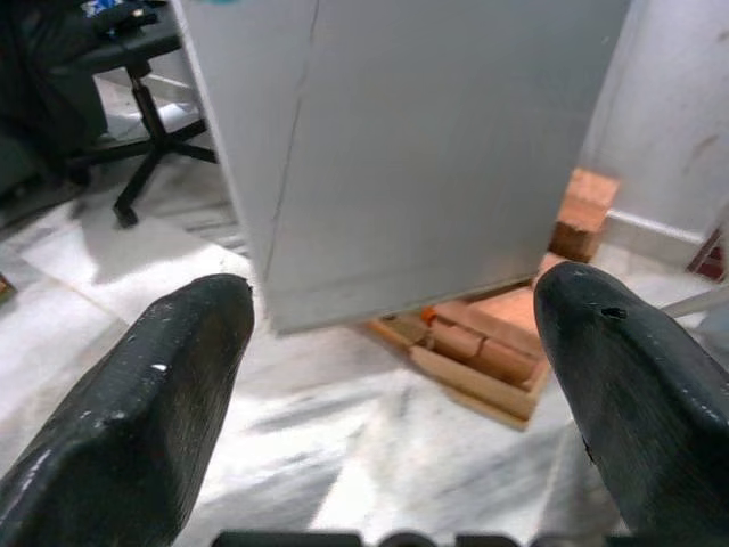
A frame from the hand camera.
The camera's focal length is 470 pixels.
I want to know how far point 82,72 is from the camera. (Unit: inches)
37.2 inches.
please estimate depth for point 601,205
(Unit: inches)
35.7 inches.
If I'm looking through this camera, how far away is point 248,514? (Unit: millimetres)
750 millimetres.
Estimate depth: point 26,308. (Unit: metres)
1.081 metres.
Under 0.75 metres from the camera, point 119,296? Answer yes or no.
No.
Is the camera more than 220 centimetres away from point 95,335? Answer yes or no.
No.
